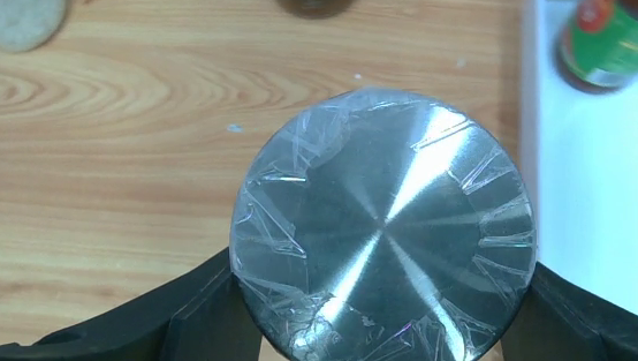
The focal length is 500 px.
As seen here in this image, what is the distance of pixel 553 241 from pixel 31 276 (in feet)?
1.010

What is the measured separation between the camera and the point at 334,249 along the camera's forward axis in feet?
0.348

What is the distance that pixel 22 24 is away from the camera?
1.081 ft

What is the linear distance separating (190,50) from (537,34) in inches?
8.40

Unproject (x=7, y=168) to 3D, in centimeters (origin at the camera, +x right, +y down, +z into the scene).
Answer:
(-19.1, -0.7, 33.3)

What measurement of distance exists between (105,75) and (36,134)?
5.6 centimetres

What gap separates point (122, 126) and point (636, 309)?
1.066ft

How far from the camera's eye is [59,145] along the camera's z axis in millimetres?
331

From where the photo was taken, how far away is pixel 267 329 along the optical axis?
0.347 feet

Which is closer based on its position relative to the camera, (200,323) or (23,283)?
(200,323)

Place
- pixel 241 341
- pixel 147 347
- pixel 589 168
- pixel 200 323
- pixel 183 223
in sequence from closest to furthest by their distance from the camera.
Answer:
pixel 147 347 → pixel 200 323 → pixel 241 341 → pixel 589 168 → pixel 183 223

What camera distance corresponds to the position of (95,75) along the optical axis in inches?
13.32

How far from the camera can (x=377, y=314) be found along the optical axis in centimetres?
10.1

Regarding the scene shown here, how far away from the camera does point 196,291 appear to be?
10.3 centimetres

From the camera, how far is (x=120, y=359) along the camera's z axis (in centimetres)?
6.8

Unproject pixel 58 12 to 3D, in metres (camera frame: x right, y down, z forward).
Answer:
(-0.165, -0.108, 0.342)

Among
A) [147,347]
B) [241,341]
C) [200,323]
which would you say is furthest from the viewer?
[241,341]

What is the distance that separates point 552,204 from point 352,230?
21.3 centimetres

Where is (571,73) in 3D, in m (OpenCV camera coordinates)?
(0.148, -0.063, 0.275)

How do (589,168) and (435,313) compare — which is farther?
(589,168)

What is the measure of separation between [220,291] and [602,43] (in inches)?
8.98

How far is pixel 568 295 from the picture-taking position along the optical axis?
9.3cm

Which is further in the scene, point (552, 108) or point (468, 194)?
point (552, 108)
